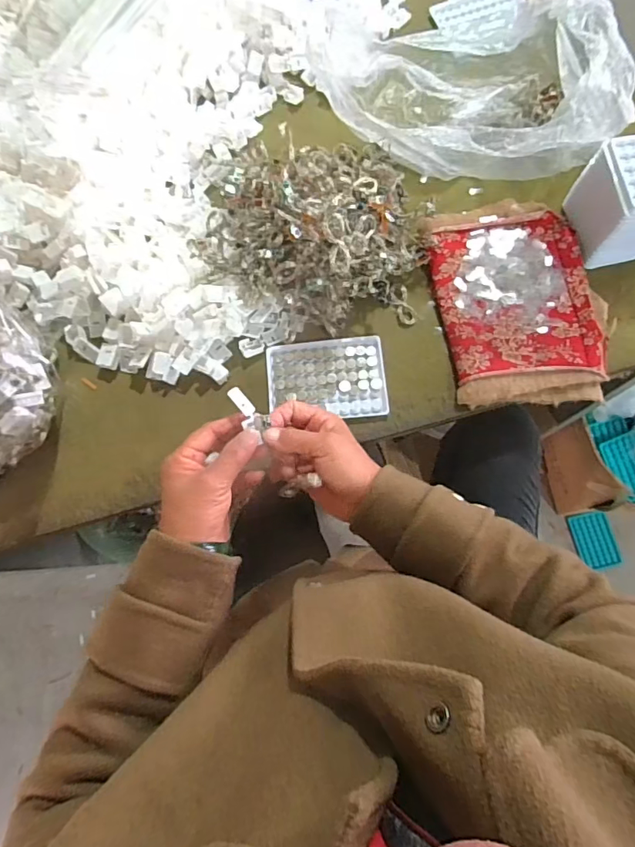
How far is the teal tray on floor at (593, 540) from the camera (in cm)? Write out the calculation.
Edge pixels: (584, 512), (603, 570)
True span ~ 14.5 cm
Span in pixels = sqrt((603 - 584)**2 + (570 - 512)**2) = 61 px
Focal length ~ 480 px
Depth = focal length * true span / span in pixels = 480 * 14.5 / 61 = 114.1 cm
